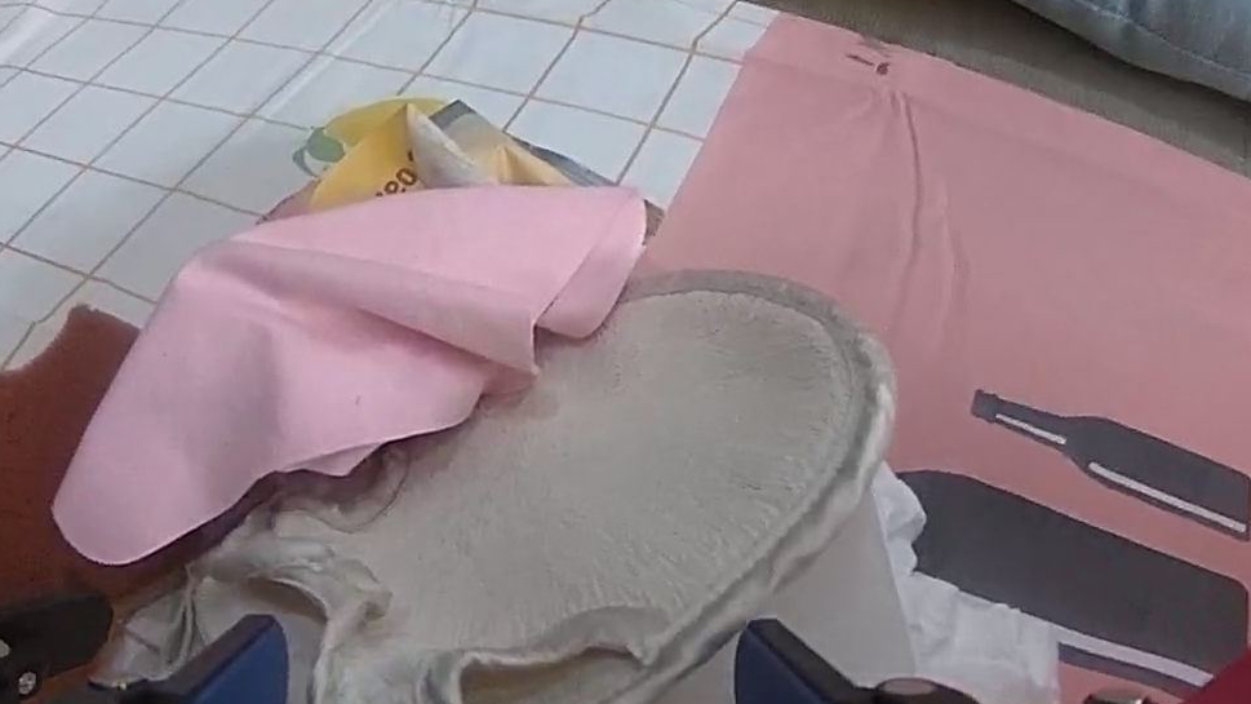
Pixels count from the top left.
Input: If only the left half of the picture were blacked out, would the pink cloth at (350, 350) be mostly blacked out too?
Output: Yes.
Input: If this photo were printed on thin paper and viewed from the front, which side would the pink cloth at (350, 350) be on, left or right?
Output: Left.
